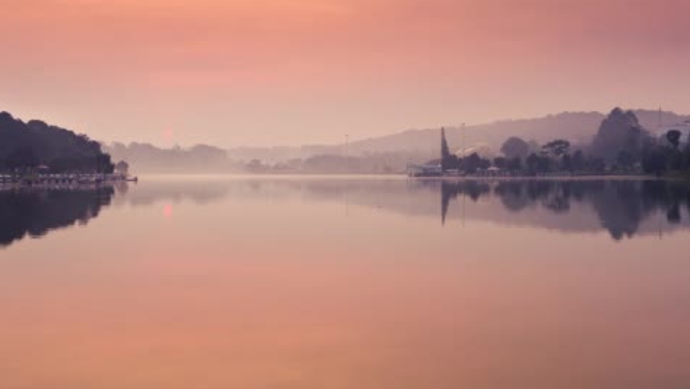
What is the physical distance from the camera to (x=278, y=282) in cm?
2979

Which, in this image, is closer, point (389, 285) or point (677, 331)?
point (677, 331)

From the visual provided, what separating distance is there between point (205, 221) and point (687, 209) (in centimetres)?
4865

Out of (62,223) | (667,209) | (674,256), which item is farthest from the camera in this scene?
(667,209)

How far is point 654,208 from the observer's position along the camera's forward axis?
7473 cm

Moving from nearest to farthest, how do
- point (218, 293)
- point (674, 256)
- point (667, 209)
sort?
1. point (218, 293)
2. point (674, 256)
3. point (667, 209)

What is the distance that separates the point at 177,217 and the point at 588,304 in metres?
49.9

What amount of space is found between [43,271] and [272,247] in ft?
45.0

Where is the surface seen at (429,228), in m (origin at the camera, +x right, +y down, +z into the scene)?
(6.62, 2.71, 54.70)

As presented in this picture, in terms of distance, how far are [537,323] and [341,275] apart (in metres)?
11.5

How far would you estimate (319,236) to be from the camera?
160 feet

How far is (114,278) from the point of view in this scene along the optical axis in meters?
30.7

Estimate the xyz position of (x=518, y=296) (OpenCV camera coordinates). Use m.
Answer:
(6.62, 3.89, 26.70)

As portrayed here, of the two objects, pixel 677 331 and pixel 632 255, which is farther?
pixel 632 255

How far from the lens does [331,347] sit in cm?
1929

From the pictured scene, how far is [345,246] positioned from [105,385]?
2742 cm

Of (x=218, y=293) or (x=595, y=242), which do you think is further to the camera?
(x=595, y=242)

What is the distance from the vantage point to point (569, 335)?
810 inches

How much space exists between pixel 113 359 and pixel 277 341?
4.53m

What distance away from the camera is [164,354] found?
728 inches

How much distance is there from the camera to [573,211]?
71.9 meters

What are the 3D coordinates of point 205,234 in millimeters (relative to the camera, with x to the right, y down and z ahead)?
(-10170, 2929, 49920)

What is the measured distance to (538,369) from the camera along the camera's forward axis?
56.5 ft
